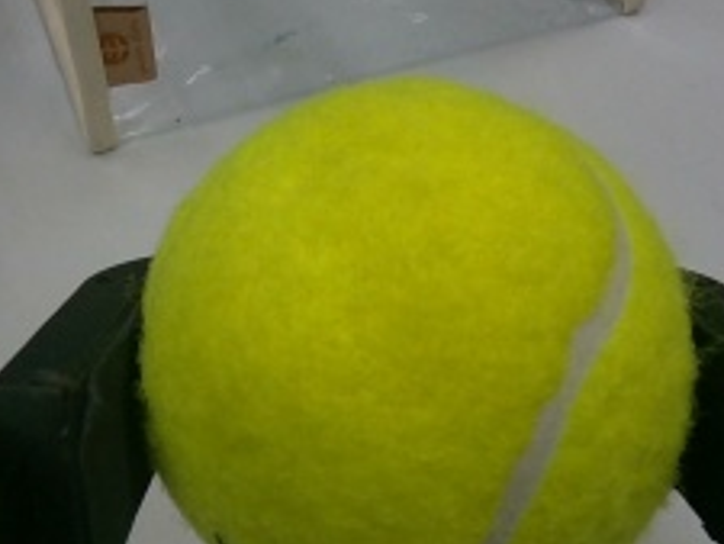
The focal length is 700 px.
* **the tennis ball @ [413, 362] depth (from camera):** 48mm
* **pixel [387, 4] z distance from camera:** 314mm
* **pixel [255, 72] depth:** 286mm
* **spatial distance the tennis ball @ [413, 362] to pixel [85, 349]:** 37mm
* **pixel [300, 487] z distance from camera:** 50mm
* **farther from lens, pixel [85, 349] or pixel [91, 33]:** Pixel [91, 33]
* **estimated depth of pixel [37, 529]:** 64mm
